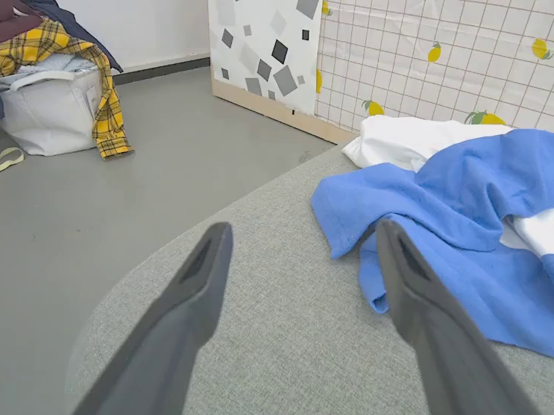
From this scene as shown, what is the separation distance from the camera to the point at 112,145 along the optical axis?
1.115 metres

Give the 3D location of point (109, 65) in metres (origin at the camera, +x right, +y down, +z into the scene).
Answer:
(-0.498, -0.427, 1.105)

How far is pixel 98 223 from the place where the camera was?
89.5 cm

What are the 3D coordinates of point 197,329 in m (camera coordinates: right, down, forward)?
(-0.018, 0.027, 0.082)

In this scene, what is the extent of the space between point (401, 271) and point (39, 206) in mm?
1073

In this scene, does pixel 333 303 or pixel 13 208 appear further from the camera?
pixel 13 208

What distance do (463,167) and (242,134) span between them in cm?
104.2

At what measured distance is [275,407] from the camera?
0.192 meters

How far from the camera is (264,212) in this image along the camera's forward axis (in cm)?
32.8

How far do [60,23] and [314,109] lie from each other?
77.0cm

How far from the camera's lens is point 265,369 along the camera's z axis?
0.209 meters

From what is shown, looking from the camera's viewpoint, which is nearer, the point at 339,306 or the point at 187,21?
the point at 339,306

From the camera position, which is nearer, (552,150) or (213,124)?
(552,150)

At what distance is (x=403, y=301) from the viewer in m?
0.085

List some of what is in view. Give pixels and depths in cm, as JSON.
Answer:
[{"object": "garment", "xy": [485, 250], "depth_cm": 26.8}]

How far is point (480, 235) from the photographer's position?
0.875 feet

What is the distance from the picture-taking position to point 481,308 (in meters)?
0.230

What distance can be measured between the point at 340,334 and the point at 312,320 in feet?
0.065
